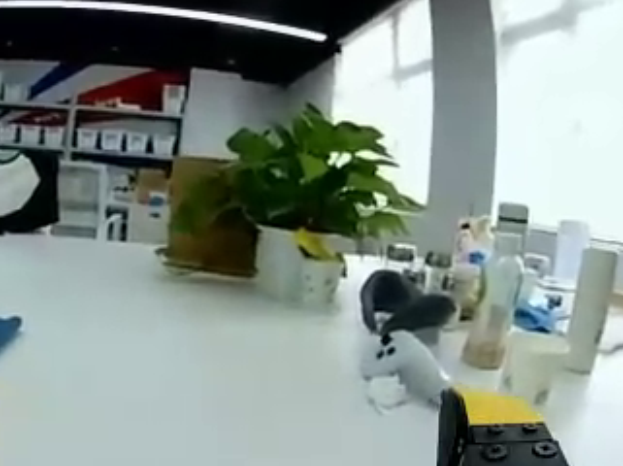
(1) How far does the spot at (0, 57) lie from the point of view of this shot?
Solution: 3.982 metres
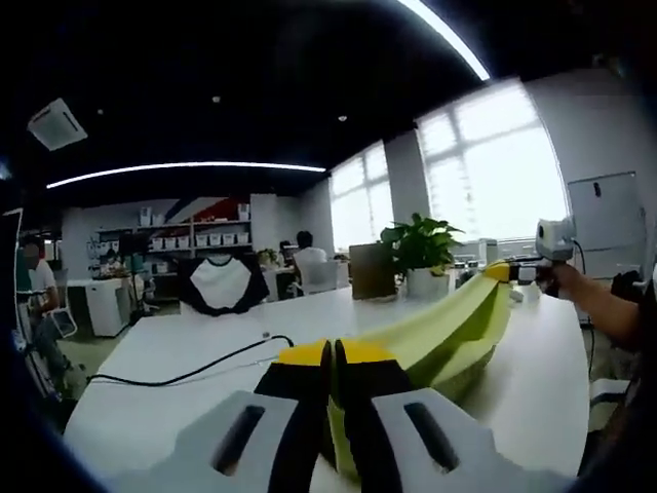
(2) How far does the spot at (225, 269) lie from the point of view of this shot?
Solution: 1.007 metres
